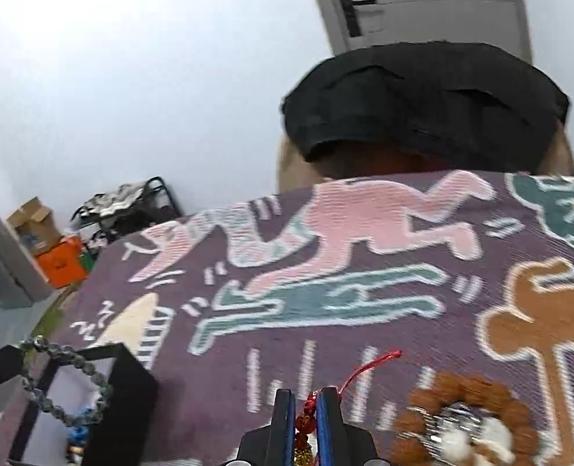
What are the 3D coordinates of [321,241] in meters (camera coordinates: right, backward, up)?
(0.037, -0.386, -0.009)

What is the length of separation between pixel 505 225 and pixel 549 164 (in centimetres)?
22.7

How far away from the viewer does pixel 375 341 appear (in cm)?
25.4

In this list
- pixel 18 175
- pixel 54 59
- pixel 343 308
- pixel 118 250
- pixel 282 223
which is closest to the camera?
pixel 343 308

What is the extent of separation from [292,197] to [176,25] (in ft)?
4.79

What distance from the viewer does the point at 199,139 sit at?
1.74m

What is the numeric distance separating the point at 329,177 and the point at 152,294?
0.34 m

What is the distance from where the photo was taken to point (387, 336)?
0.25m

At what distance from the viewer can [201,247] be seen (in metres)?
0.46

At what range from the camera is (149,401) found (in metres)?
0.26

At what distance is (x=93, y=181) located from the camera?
1.94 meters

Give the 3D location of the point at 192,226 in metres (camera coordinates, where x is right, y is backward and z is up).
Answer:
(-0.126, -0.474, 0.011)

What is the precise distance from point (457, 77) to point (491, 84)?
0.189 ft

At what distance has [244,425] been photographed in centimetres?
22.5

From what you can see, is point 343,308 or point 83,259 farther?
point 83,259

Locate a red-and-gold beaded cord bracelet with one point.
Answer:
[306,447]

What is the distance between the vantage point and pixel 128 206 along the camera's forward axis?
1.78 meters

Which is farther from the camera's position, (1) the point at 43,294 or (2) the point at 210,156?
(1) the point at 43,294
